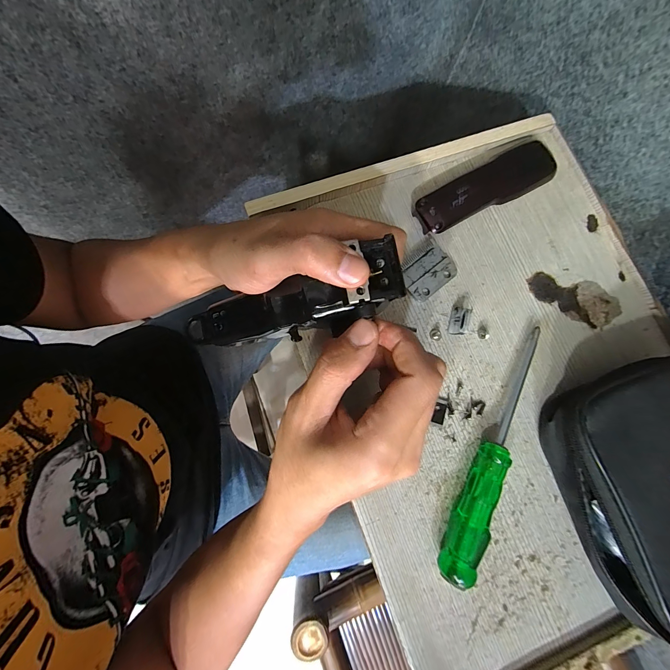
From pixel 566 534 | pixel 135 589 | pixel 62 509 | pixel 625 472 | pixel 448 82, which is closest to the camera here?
pixel 625 472

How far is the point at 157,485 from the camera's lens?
380mm

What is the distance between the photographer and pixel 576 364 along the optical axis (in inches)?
10.27

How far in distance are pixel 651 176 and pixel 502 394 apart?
0.229 metres

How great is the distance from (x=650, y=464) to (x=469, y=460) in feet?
0.347

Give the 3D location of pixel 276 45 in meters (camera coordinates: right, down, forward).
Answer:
(-0.068, -0.340, 0.359)

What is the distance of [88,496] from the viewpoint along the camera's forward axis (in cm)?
30.3

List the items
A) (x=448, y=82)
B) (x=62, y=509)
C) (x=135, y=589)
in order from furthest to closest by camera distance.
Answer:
(x=448, y=82) → (x=135, y=589) → (x=62, y=509)

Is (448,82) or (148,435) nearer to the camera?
(148,435)

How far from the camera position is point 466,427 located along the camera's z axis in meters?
0.251

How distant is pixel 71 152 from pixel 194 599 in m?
0.504

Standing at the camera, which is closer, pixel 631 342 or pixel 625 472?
pixel 625 472

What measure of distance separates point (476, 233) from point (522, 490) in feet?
0.681

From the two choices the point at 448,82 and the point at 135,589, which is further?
the point at 448,82

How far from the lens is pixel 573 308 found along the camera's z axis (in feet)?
0.882

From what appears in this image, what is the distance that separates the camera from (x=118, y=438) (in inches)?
14.02

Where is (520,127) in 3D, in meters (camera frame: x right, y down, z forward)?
(0.168, -0.189, 0.281)

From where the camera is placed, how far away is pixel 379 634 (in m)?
0.777

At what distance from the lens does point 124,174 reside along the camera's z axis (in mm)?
448

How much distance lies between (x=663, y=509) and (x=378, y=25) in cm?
54.7

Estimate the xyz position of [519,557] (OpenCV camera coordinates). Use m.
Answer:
(0.132, 0.158, 0.238)

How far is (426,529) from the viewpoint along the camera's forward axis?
0.239 m

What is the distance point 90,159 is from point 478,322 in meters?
0.507
